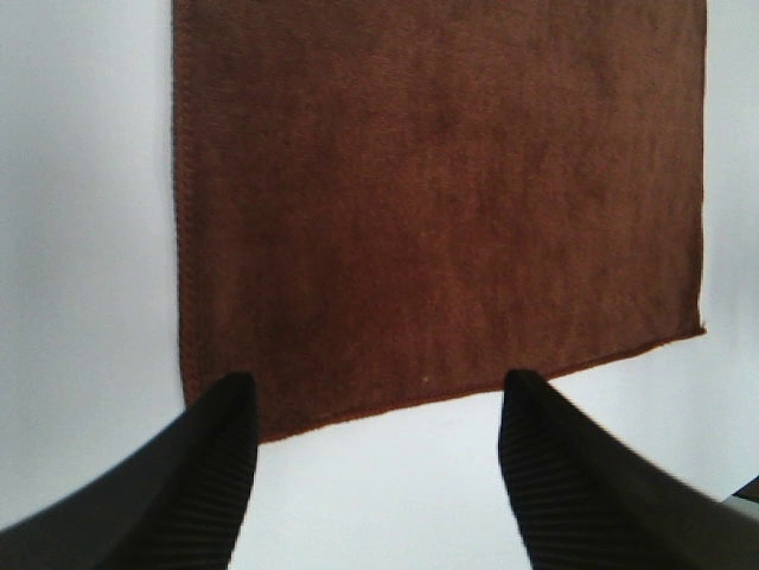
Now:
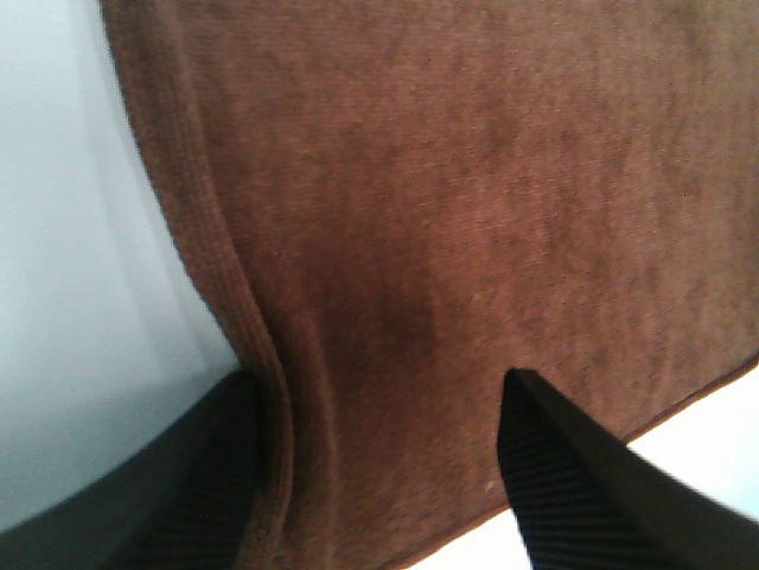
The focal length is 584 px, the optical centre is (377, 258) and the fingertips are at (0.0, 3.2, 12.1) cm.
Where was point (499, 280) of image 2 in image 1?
[441, 227]
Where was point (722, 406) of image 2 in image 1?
[618, 372]
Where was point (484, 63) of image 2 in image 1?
[436, 66]
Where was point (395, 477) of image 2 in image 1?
[356, 350]
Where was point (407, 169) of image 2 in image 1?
[377, 129]
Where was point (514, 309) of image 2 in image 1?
[450, 251]
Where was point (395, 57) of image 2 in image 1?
[373, 49]
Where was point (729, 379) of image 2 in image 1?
[627, 355]
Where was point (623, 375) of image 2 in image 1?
[535, 326]
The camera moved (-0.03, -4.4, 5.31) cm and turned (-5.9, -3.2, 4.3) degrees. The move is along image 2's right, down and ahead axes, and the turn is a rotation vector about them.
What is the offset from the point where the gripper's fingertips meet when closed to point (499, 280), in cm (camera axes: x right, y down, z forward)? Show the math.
Same point in image 1: (441, 227)
Lens distortion: small
With the camera's turn undone = (441, 227) rotated by (5.9, 3.2, -4.3) degrees = (470, 160)
Parallax in y = 160 - 280 = -120 px
Pixels from centre = 160 - 258 = -98 px
Depth = (focal length * move down - pixels from centre * move ahead) / parallax = (584 * (-4.4) - (-98) * 5.31) / (-120) = (-2569.6 - (-520.38)) / (-120) = -2049.22 / (-120) = 17.1 cm
Right of the camera = (x - centre x) * depth / focal length = (499 - 377) * 17.1 / 584 = 3.6 cm
Down from the camera = (y - centre y) * depth / focal length = (280 - 258) * 17.1 / 584 = 0.6 cm
Offset = (right, down, depth) - fingertips = (3.6, 0.6, 17.1) - (0.0, 3.2, 12.1) = (3.6, -2.6, 5.0) cm
Between the fingers? no
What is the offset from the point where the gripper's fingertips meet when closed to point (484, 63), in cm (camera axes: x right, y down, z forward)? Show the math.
Same point in image 1: (436, 66)
Lens distortion: small
With the camera's turn undone = (436, 66) rotated by (5.9, 3.2, -4.3) degrees = (455, -10)
Parallax in y = -10 - 63 = -73 px
Pixels from centre = -10 - 258 = -268 px
Depth = (focal length * move down - pixels from centre * move ahead) / parallax = (584 * (-4.4) - (-268) * 5.31) / (-73) = (-2569.6 - (-1423.08)) / (-73) = -1146.52 / (-73) = 15.7 cm
Right of the camera = (x - centre x) * depth / focal length = (484 - 377) * 15.7 / 584 = 2.9 cm
Down from the camera = (y - centre y) * depth / focal length = (63 - 258) * 15.7 / 584 = -5.2 cm
Offset = (right, down, depth) - fingertips = (2.9, -5.2, 15.7) - (0.0, 3.2, 12.1) = (2.9, -8.4, 3.6) cm
Between the fingers? no
